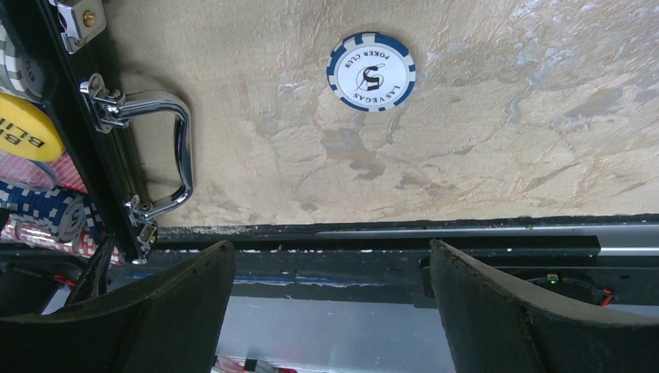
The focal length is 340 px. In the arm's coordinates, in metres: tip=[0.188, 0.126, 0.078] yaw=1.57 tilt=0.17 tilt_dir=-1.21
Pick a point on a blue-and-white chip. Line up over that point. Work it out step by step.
Blue-and-white chip: pixel (371, 69)
Going straight down, the gripper lands at: (352, 138)
Error right in the image ~ 0.008 m
Error up in the image ~ 0.049 m
Image right, in the arm's axes = (cos(yaw), sin(yaw)) = (cos(1.57), sin(1.57)) = (0.001, 1.000)
Image up, in the arm's axes = (-sin(yaw), cos(yaw)) = (-1.000, 0.001)
Move = error right * image right + error up * image up = 0.008 * (0.001, 1.000) + 0.049 * (-1.000, 0.001) = (-0.049, 0.008) m
Goal = tip + move = (0.188, 0.126) + (-0.049, 0.008) = (0.139, 0.134) m
Distance to move = sqrt((-0.049)**2 + 0.008**2) = 0.050 m
Already lined up (within 0.02 m)? 0.050 >= 0.02, so no
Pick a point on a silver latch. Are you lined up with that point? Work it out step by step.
Silver latch: pixel (81, 31)
Going straight down, the gripper lands at: (352, 138)
Error right in the image ~ -0.101 m
Error up in the image ~ 0.073 m
Image right, in the arm's axes = (cos(yaw), sin(yaw)) = (cos(1.57), sin(1.57)) = (0.001, 1.000)
Image up, in the arm's axes = (-sin(yaw), cos(yaw)) = (-1.000, 0.001)
Move = error right * image right + error up * image up = -0.101 * (0.001, 1.000) + 0.073 * (-1.000, 0.001) = (-0.073, -0.101) m
Goal = tip + move = (0.188, 0.126) + (-0.073, -0.101) = (0.115, 0.025) m
Distance to move = sqrt((-0.073)**2 + (-0.101)**2) = 0.125 m
Lined up (within 0.02 m)? 0.125 >= 0.02, so no
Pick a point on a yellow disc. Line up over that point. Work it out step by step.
Yellow disc: pixel (30, 140)
Going straight down, the gripper lands at: (352, 138)
Error right in the image ~ -0.163 m
Error up in the image ~ 0.015 m
Image right, in the arm's axes = (cos(yaw), sin(yaw)) = (cos(1.57), sin(1.57)) = (0.001, 1.000)
Image up, in the arm's axes = (-sin(yaw), cos(yaw)) = (-1.000, 0.001)
Move = error right * image right + error up * image up = -0.163 * (0.001, 1.000) + 0.015 * (-1.000, 0.001) = (-0.015, -0.163) m
Goal = tip + move = (0.188, 0.126) + (-0.015, -0.163) = (0.173, -0.037) m
Distance to move = sqrt((-0.015)**2 + (-0.163)**2) = 0.164 m
Already lined up (within 0.02 m)? 0.164 >= 0.02, so no
